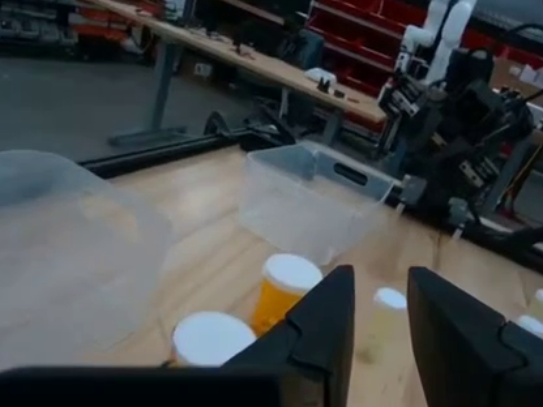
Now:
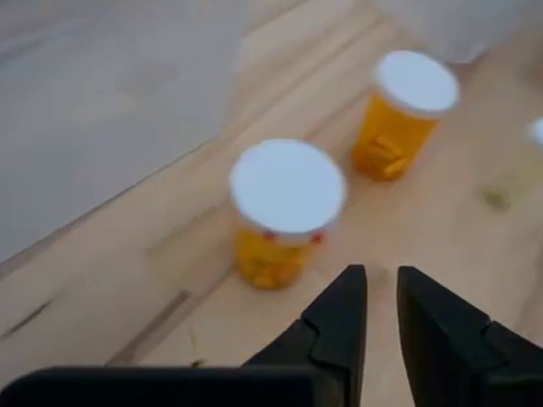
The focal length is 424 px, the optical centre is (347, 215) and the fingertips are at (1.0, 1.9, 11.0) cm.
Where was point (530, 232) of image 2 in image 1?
[397, 378]
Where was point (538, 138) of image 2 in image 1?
[381, 301]
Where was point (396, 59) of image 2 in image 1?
[277, 257]
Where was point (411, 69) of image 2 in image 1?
[290, 263]
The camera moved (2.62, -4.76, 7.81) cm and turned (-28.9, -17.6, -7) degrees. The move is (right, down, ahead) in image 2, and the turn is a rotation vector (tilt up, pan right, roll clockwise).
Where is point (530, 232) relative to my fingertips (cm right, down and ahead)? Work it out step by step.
Same point in image 1: (397, 378)
Lens distortion: small
Corrected for the turn = (397, 378) rotated by (28.9, 17.6, 7) degrees = (525, 172)
Shift in y = 172 - 232 = -60 px
Pixels from centre = 172 - 215 = -43 px
Depth = (focal length × move down - pixels from centre × move ahead) / shift = (424 × (-4.76) - (-43) × 7.81) / (-60) = (-2018.24 - (-335.83)) / (-60) = -1682.41 / (-60) = 28.0 cm
Right of the camera = (x - centre x) × depth / focal length = (530 - 347) × 28.0 / 424 = 12.1 cm
Down from the camera = (y - centre y) × depth / focal length = (232 - 215) × 28.0 / 424 = 1.1 cm
From the fingertips = (right, down, depth) - fingertips = (12.1, 1.1, 28.0) - (1.0, 1.9, 11.0) = (11.1, -0.8, 17.0) cm
Between the fingers? no
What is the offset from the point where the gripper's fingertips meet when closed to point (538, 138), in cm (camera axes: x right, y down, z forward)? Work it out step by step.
Same point in image 1: (381, 301)
Lens distortion: small
Corrected for the turn = (381, 301) rotated by (28.9, 17.6, 7) degrees = (527, 92)
Shift in y = 92 - 138 = -46 px
Pixels from centre = 92 - 215 = -123 px
Depth = (focal length × move down - pixels from centre × move ahead) / shift = (424 × (-4.76) - (-123) × 7.81) / (-46) = (-2018.24 - (-960.63)) / (-46) = -1057.61 / (-46) = 23.0 cm
Right of the camera = (x - centre x) × depth / focal length = (538 - 347) × 23.0 / 424 = 10.4 cm
Down from the camera = (y - centre y) × depth / focal length = (138 - 215) × 23.0 / 424 = -4.2 cm
From the fingertips = (right, down, depth) - fingertips = (10.4, -4.2, 23.0) - (1.0, 1.9, 11.0) = (9.4, -6.1, 12.0) cm
Between the fingers? no
